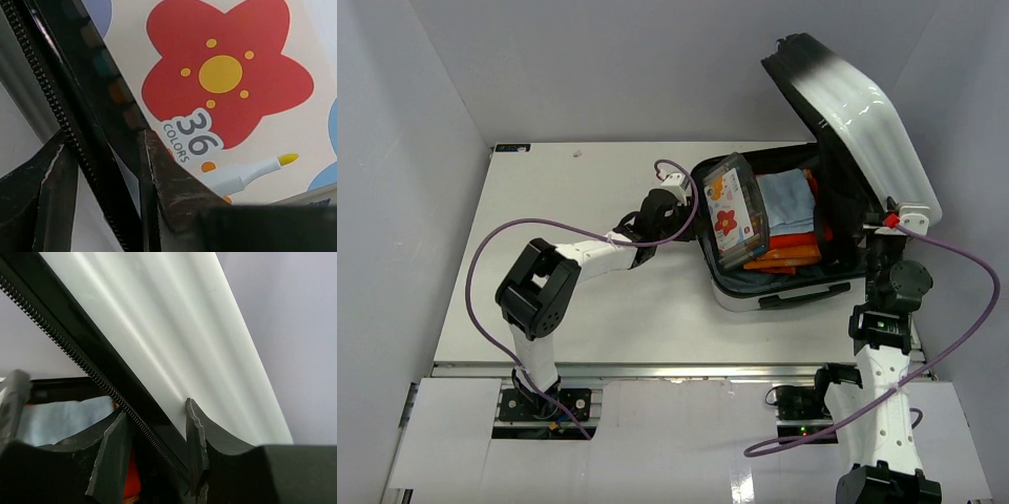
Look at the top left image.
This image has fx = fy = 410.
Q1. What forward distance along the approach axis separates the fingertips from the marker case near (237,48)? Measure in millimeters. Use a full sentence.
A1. Moving straight along its axis, the tool tip reaches the level of the marker case near (237,48) after 33 mm.

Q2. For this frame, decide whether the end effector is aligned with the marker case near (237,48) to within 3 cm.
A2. No

